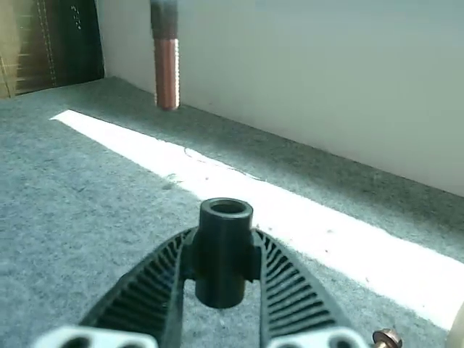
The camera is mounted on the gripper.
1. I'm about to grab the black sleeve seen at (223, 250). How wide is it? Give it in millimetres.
23 mm
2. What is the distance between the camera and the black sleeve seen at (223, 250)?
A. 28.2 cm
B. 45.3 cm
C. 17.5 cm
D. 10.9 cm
D.
